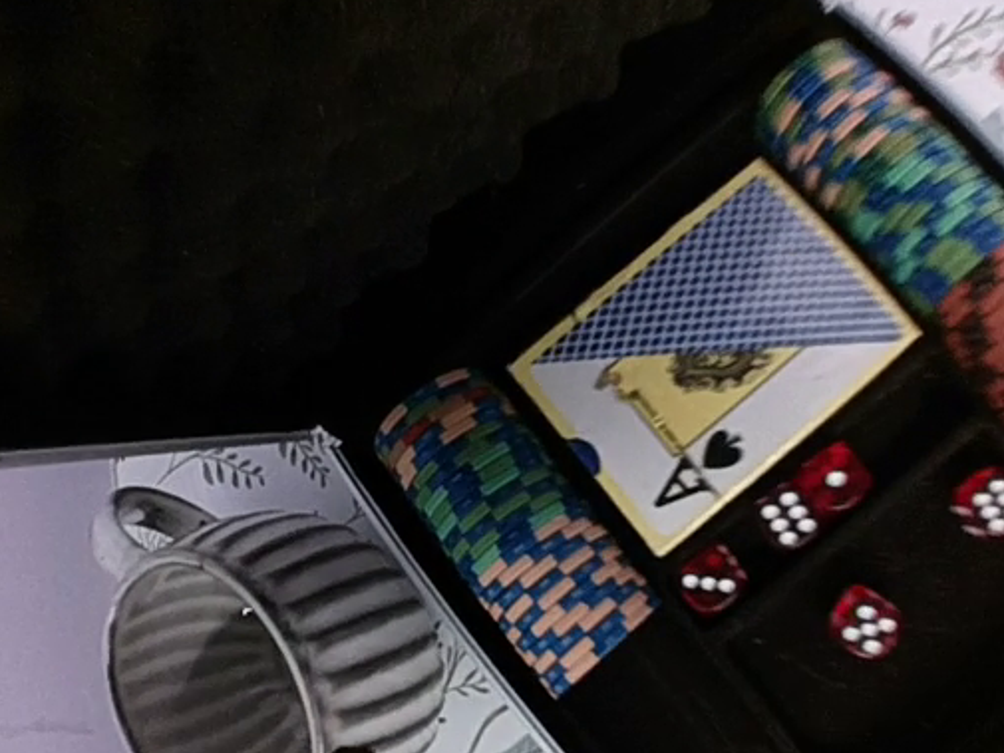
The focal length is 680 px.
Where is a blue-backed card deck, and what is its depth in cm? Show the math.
Position in the image: (746, 326)
Endpoints: (634, 262), (792, 447)
Span in pixels = sqrt((792 - 634)**2 + (447 - 262)**2) = 243 px
Actual span ~ 6.3 cm
Depth = focal length * actual span / span in pixels = 680 * 6.3 / 243 = 17.6 cm
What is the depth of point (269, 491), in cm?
24.3
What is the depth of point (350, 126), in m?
0.112
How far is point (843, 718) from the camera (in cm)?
17.6
